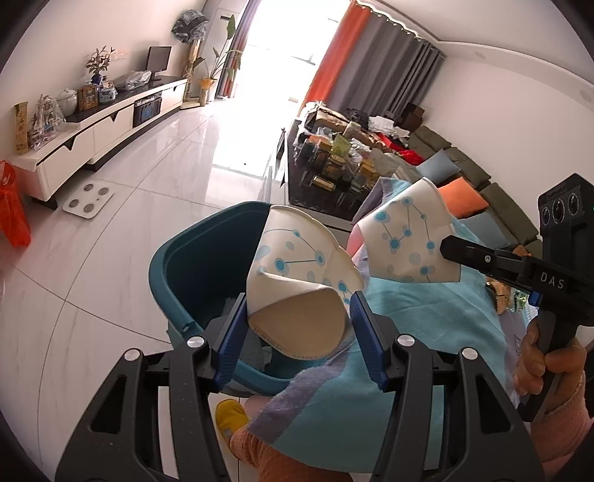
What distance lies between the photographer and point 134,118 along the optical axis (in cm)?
122.6

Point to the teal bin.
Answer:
(178, 267)

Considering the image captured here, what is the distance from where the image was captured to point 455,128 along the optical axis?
2293 mm

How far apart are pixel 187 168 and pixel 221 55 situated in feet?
6.965

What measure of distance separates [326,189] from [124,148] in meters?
1.575

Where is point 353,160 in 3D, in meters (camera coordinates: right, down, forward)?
(0.261, -0.393, 1.085)

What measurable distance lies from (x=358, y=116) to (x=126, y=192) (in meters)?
2.763

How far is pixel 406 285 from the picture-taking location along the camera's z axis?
22.2cm

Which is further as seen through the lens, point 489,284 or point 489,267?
point 489,284

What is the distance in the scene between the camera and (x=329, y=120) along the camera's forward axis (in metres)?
2.118

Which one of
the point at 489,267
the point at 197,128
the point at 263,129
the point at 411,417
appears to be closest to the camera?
the point at 411,417

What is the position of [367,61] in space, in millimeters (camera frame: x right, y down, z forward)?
(1020, -2745, 2634)

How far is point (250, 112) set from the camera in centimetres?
277.8

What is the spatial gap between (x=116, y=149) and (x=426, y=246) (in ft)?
6.140

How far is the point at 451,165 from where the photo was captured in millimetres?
1887

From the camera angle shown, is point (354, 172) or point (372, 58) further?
point (372, 58)

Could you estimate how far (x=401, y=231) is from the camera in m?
0.198

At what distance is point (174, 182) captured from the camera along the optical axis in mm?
1262
